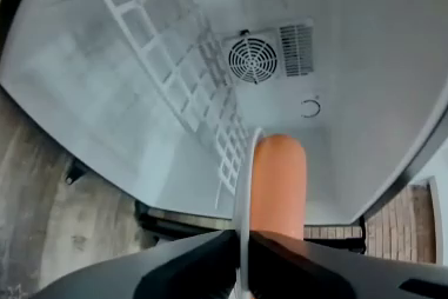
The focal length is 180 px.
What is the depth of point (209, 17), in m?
0.231
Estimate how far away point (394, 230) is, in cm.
94.2
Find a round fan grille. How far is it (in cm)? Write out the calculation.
Location: (253, 61)
Opposite edges: (234, 45), (271, 75)
Size in pixels = √((271 - 234)² + (75 - 45)²) = 48 px
Actual size ≈ 7.8 cm
Distance = focal length × actual size / size in pixels = 180 × 7.8 / 48 = 29.2 cm
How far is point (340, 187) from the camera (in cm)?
26.9
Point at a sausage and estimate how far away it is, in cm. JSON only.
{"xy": [279, 188], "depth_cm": 11.9}
